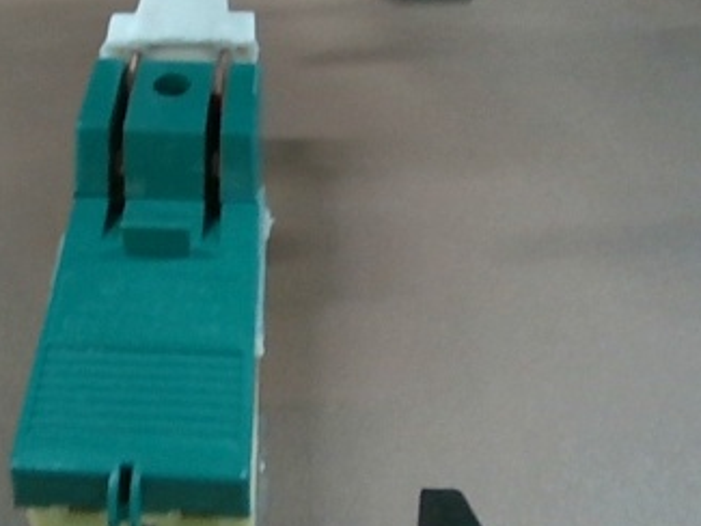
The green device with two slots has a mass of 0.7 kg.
Q: I need to know if point [356, 156] is closer than 59 cm to the camera. Reply YES or NO.
A: YES
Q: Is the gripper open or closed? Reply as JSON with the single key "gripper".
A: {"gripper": "open"}
Q: Estimate, in the real 3D scene, the distance from the switch at [156, 317] to point [292, 445]. Use centimetres. Roughly is fine.
A: Close to 4 cm.
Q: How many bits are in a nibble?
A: Four bits.
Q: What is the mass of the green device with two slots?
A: The green device has a mass of 0.7 kg.
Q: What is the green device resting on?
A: A plain brownish-grey surface.
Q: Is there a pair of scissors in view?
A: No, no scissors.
